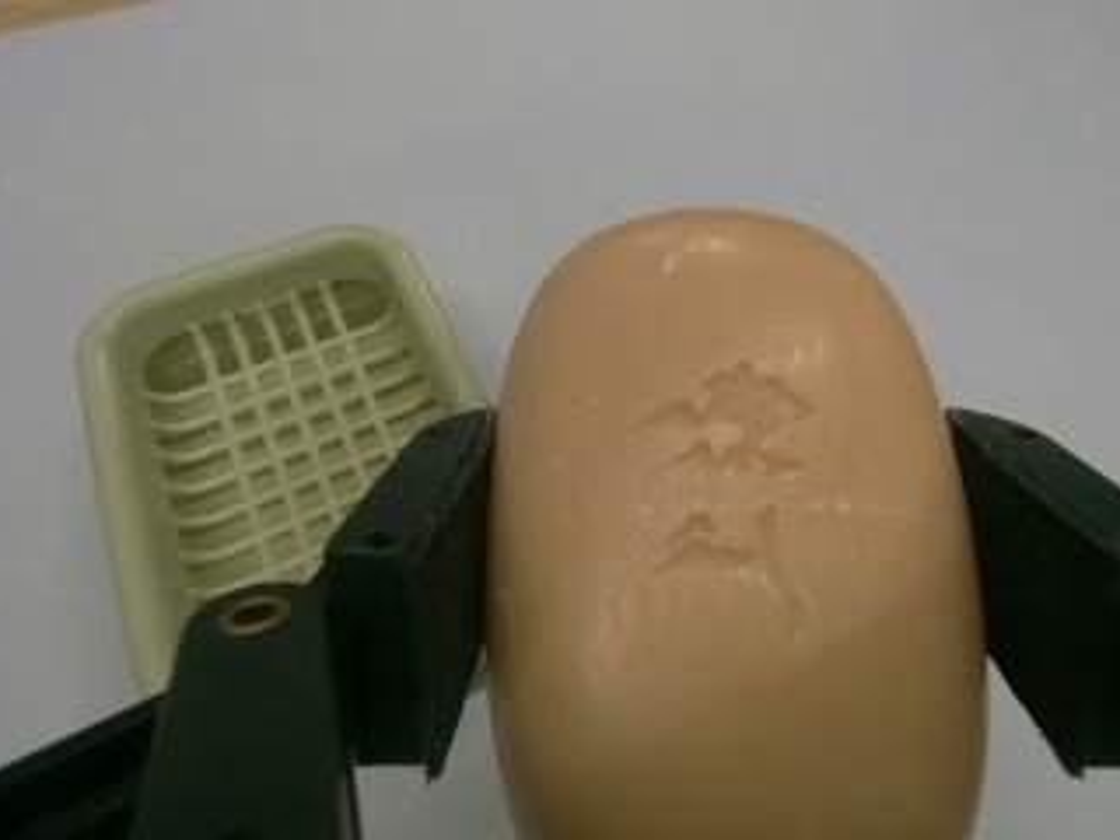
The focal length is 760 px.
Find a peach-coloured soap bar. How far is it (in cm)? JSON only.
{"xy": [736, 600], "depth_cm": 7.2}
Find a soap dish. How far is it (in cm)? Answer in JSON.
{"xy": [271, 365], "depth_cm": 20.3}
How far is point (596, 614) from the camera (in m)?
0.073
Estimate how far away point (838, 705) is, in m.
0.070
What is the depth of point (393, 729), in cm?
7.0
